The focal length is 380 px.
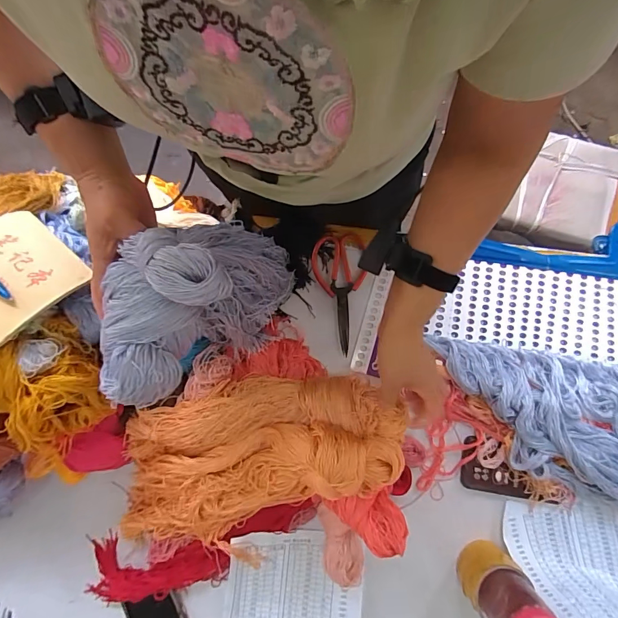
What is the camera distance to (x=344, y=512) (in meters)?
0.511

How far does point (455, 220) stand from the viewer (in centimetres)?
35.4

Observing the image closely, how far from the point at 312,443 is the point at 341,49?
0.429 metres

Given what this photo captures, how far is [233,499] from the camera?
1.803 ft

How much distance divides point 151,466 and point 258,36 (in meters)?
0.568

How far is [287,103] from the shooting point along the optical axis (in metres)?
0.218

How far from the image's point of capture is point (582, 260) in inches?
24.34

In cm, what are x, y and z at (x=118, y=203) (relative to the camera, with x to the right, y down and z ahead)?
(-17.5, -9.8, 36.0)

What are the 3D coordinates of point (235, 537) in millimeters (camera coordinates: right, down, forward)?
(-105, 335, 583)

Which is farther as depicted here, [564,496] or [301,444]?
[564,496]

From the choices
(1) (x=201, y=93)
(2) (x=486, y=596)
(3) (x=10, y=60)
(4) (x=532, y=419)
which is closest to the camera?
(1) (x=201, y=93)

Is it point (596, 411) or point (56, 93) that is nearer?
point (56, 93)

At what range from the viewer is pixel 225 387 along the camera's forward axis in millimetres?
584

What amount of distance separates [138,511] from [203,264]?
1.522 ft

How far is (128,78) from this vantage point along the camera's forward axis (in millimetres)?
229

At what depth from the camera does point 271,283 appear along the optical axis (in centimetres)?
51.6

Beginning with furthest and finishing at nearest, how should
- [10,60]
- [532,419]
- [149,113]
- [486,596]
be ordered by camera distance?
[532,419] > [486,596] > [10,60] > [149,113]

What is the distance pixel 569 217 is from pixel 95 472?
3.503 ft

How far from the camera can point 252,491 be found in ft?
1.798

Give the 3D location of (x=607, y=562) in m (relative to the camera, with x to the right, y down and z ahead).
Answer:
(0.449, 0.380, 0.554)

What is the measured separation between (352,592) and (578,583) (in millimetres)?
325

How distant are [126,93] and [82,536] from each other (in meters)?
0.659
